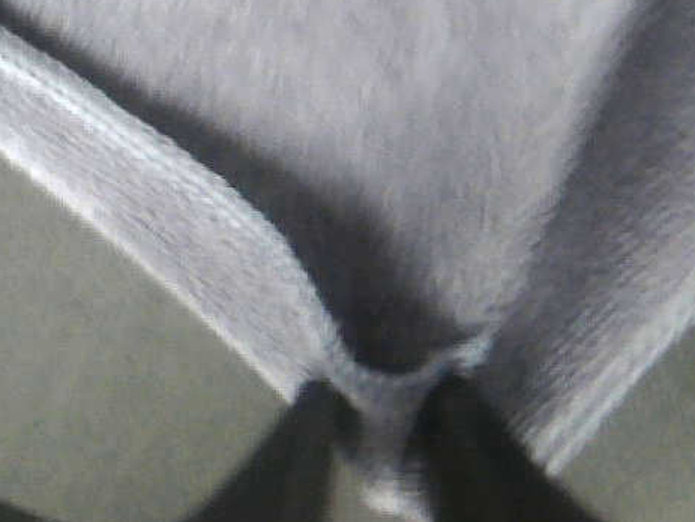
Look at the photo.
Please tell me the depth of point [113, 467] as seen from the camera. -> 19.9cm
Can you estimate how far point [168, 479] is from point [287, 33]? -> 12.5cm
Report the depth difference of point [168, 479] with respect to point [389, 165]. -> 6.4cm
